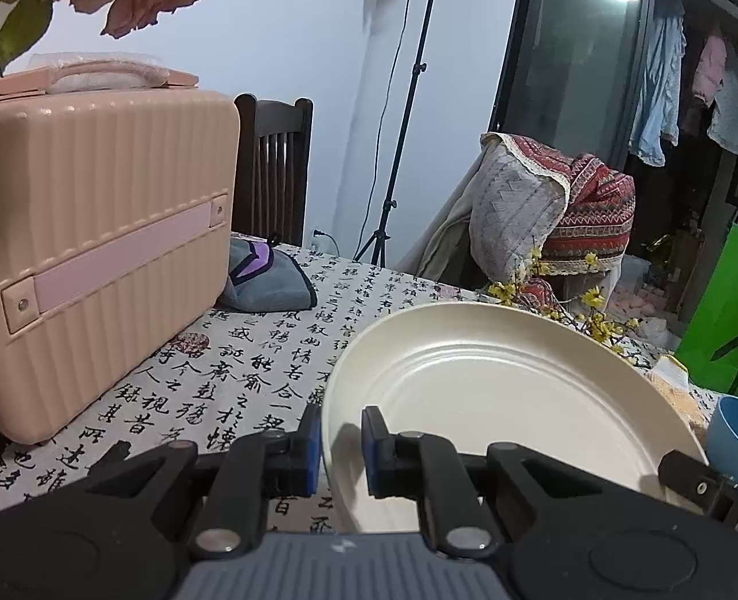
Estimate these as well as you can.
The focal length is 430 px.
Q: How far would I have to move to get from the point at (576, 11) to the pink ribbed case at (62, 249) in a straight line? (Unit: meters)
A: The straight-line distance between the point at (576, 11) and the pink ribbed case at (62, 249) is 2.242 meters.
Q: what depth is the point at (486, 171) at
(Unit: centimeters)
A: The z-distance from the camera to the point at (486, 171) is 107.7 centimeters.
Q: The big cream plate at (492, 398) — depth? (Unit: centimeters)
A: The camera sees the big cream plate at (492, 398) at a depth of 20.4 centimeters.
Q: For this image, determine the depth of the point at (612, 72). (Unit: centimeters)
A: From the lens, the point at (612, 72) is about 162.7 centimeters away.
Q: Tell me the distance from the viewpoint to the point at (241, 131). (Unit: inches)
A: Relative to the camera, the point at (241, 131) sits at a depth of 28.2 inches.
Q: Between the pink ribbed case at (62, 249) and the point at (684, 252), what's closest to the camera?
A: Between the point at (684, 252) and the pink ribbed case at (62, 249), the nearer to the camera turns out to be the pink ribbed case at (62, 249).
